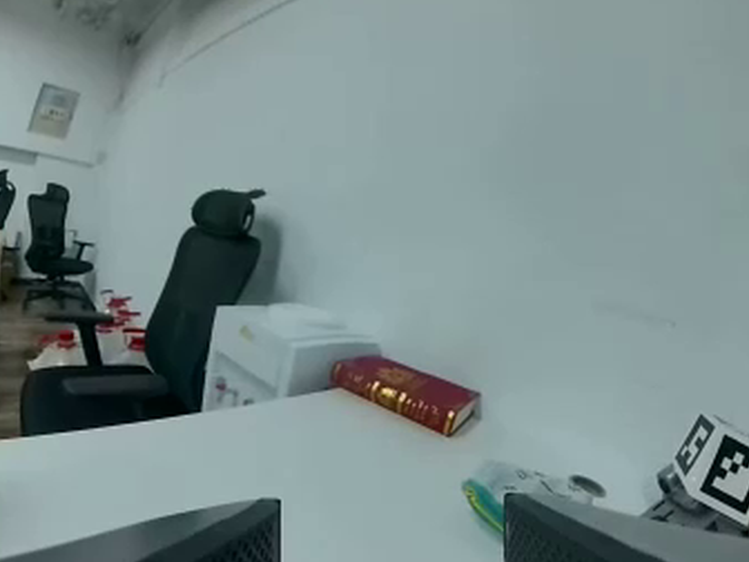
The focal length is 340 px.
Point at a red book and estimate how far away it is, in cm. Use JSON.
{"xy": [435, 402], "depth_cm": 61.1}
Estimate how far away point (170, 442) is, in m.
0.343
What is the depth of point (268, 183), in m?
1.130
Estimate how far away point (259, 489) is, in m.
0.324
